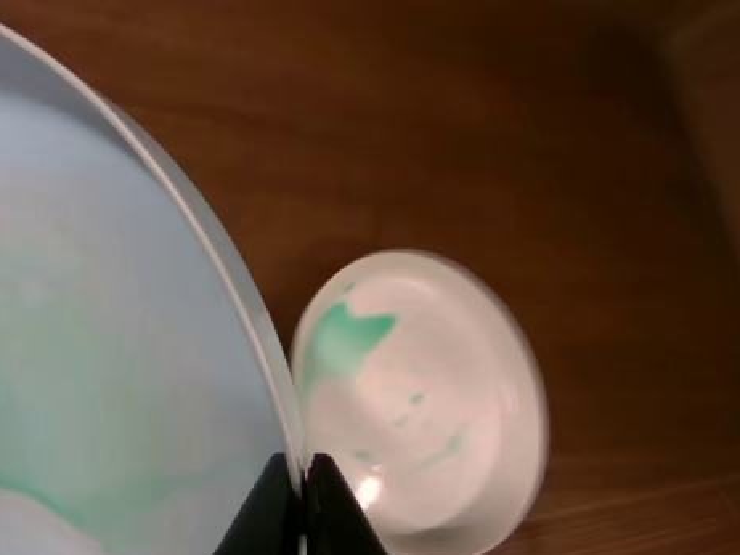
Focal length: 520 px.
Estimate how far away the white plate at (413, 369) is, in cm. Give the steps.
Real size ≈ 19.2 cm
Edge pixels: (326, 286), (521, 519)
Size in pixels = sqrt((521 - 326)^2 + (519 - 286)^2) = 304 px
Distance = focal length * real size / size in pixels = 520 * 19.2 / 304 = 32.8 cm
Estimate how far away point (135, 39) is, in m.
0.34
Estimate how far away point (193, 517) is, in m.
0.12
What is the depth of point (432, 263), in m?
0.34
